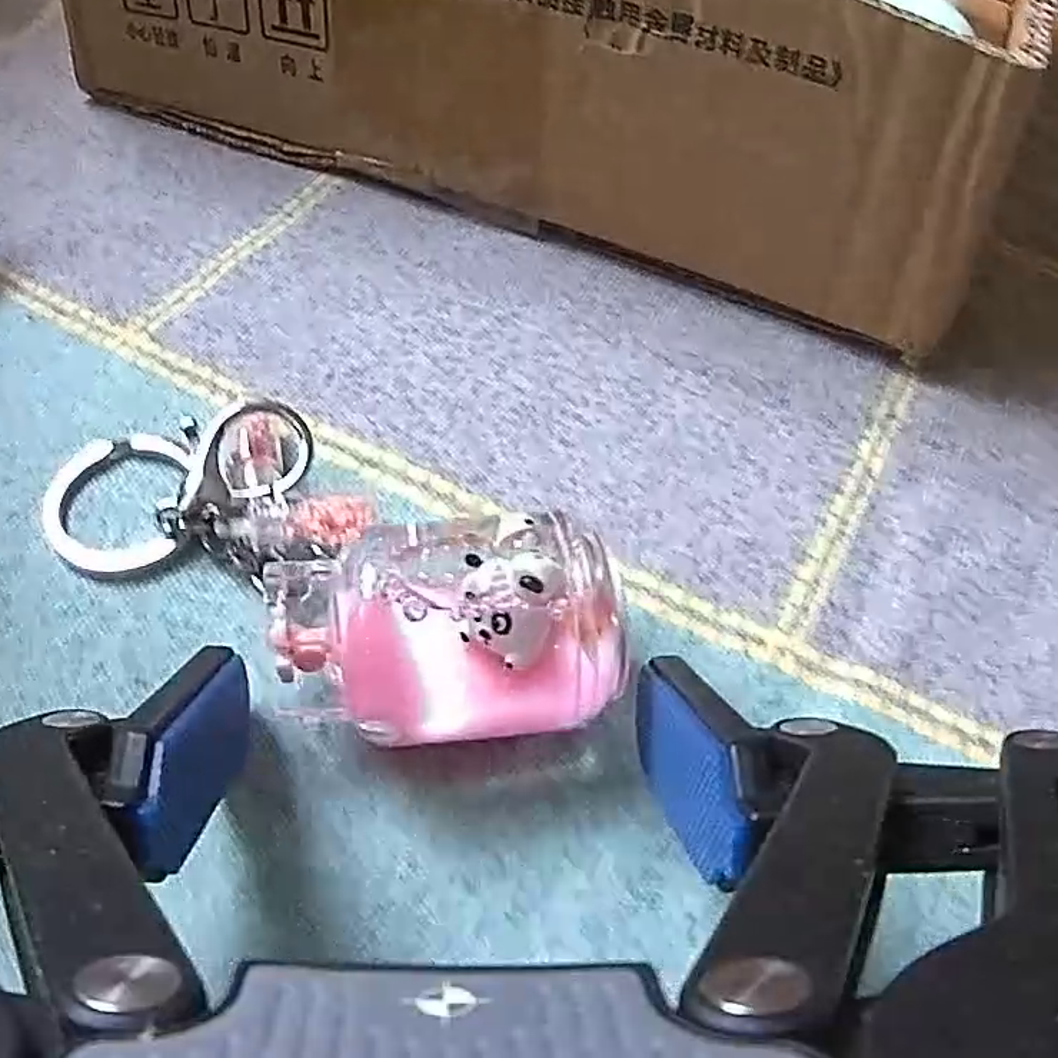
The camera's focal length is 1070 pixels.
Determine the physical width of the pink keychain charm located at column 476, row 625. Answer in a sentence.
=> It's about 2.9 centimeters across.
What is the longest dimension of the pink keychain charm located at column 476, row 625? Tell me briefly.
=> 4.7 centimeters, roughly.
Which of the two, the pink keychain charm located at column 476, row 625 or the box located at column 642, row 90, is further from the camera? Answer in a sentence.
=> I'd go with the box.
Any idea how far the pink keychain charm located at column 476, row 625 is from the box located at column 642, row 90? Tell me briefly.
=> Just about 12.6 centimeters.
